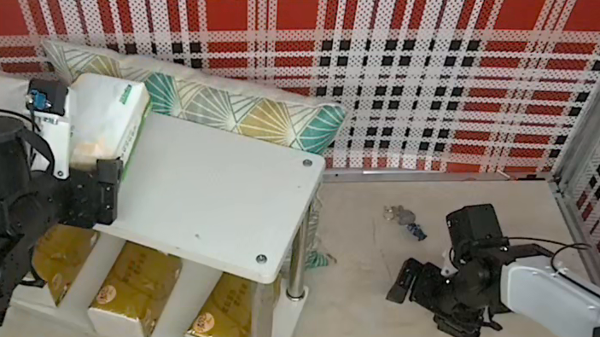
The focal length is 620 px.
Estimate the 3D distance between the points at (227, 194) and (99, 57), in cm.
28.6
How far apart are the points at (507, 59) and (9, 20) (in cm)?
84.1
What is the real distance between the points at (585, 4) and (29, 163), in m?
0.91
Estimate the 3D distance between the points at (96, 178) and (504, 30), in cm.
77.4
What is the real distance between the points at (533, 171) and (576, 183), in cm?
8.4
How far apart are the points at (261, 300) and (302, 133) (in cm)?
21.8
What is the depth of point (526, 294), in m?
0.67
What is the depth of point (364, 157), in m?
1.28
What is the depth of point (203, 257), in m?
0.69
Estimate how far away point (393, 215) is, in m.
1.17
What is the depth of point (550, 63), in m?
1.09
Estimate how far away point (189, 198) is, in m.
0.73
